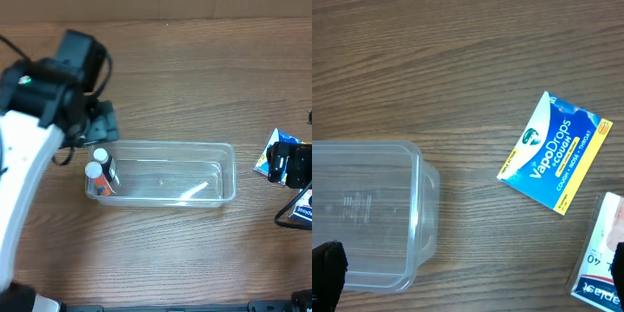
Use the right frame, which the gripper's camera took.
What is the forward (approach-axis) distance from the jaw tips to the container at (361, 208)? 22 cm
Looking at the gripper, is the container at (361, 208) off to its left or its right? left
